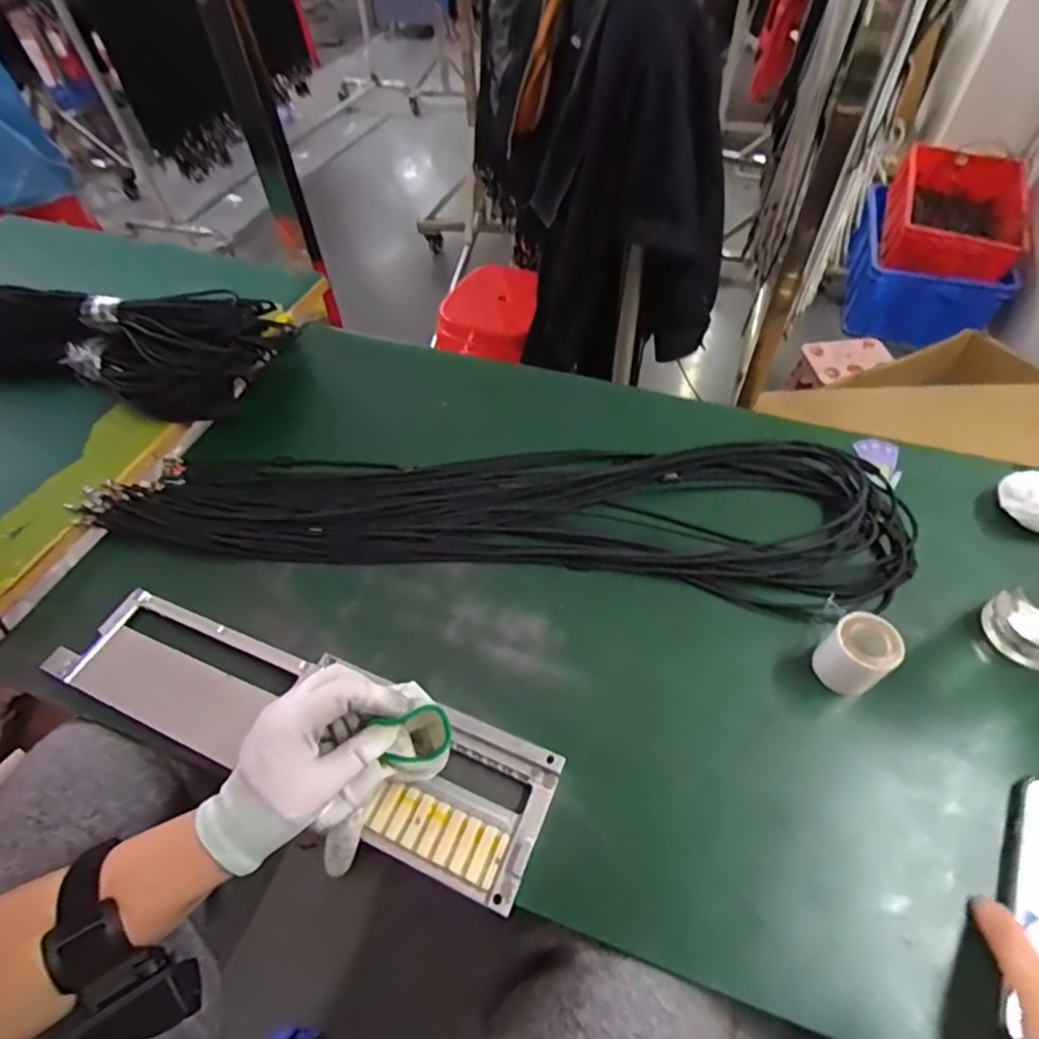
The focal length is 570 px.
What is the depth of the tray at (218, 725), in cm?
43.2
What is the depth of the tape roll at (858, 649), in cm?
42.9
